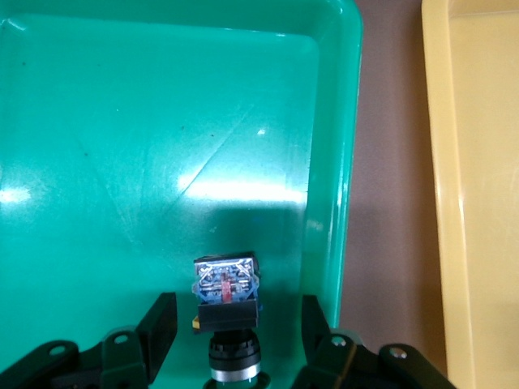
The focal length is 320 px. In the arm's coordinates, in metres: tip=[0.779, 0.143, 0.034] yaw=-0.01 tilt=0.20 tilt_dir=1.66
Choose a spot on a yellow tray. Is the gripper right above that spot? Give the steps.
Yellow tray: at (471, 36)
Spot straight below the gripper: (241, 308)
Error right in the picture ≈ 0.149 m
Error up in the picture ≈ 0.163 m
Picture right, in the arm's axes = (cos(yaw), sin(yaw)) = (cos(-0.01), sin(-0.01)) = (1.000, -0.010)
Picture up, in the arm's axes = (-sin(yaw), cos(yaw)) = (0.010, 1.000)
Move = error right · picture right + error up · picture up = 0.149 · (1.000, -0.010) + 0.163 · (0.010, 1.000) = (0.151, 0.162) m
Target = tip + move = (0.779, 0.143) + (0.151, 0.162) = (0.930, 0.305) m
Length of the move = √(0.151² + 0.162²) = 0.221 m
Lined up (within 0.02 m)? 0.221 ≥ 0.02, so no
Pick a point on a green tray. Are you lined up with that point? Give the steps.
Green tray: at (175, 131)
Spot straight below the gripper: (241, 308)
Error right in the picture ≈ -0.043 m
Error up in the picture ≈ 0.105 m
Picture right, in the arm's axes = (cos(yaw), sin(yaw)) = (cos(-0.01), sin(-0.01)) = (1.000, -0.010)
Picture up, in the arm's axes = (-sin(yaw), cos(yaw)) = (0.010, 1.000)
Move = error right · picture right + error up · picture up = -0.043 · (1.000, -0.010) + 0.105 · (0.010, 1.000) = (-0.042, 0.105) m
Target = tip + move = (0.779, 0.143) + (-0.042, 0.105) = (0.737, 0.248) m
Length of the move = √((-0.042)² + 0.105²) = 0.113 m
Lined up (within 0.02 m)? 0.113 ≥ 0.02, so no
